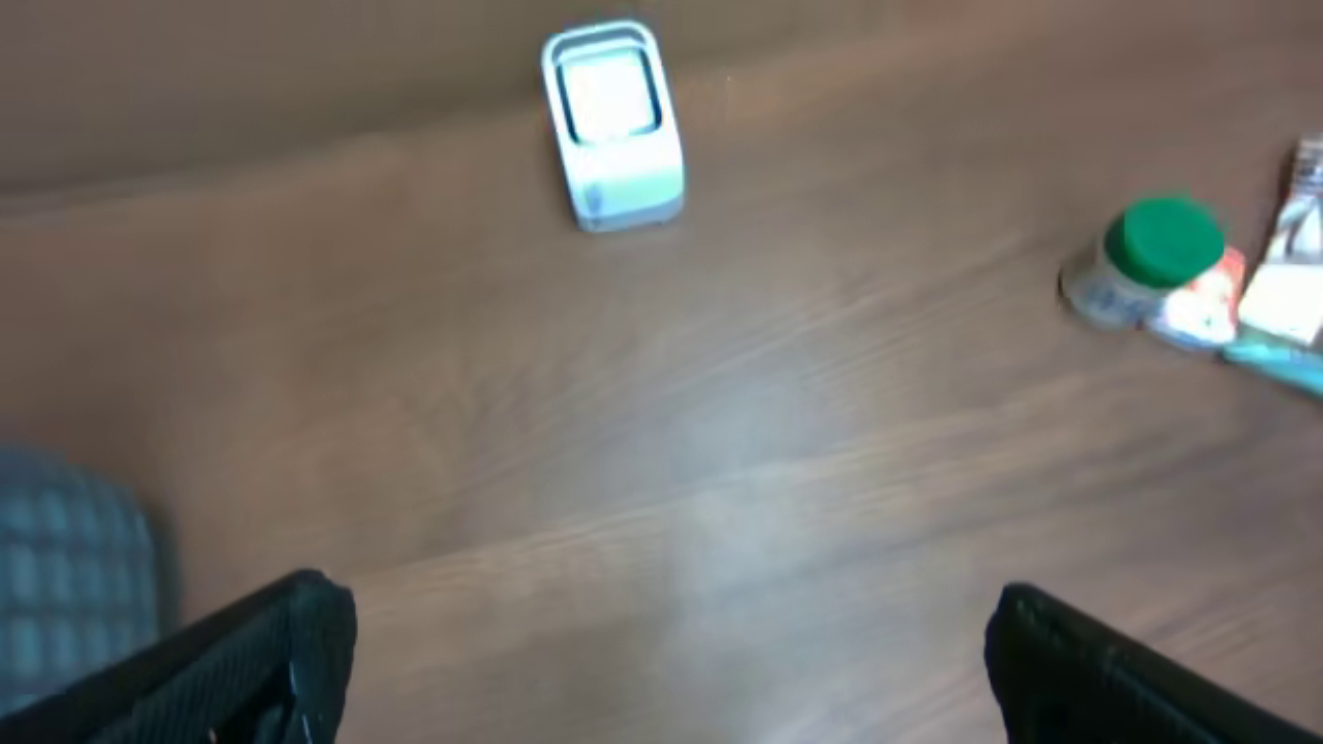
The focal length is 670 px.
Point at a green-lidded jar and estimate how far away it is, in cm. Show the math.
Position in the image: (1164, 240)
Edge pixels: (1112, 222), (1167, 292)
Size in pixels = √((1167 − 1112)² + (292 − 222)²) = 89 px
Physical size ≈ 5.9 cm
Distance = focal length × physical size / size in pixels = 670 × 5.9 / 89 = 44.4 cm
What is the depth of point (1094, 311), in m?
0.50
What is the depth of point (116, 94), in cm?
51.3
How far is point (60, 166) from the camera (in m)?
0.57
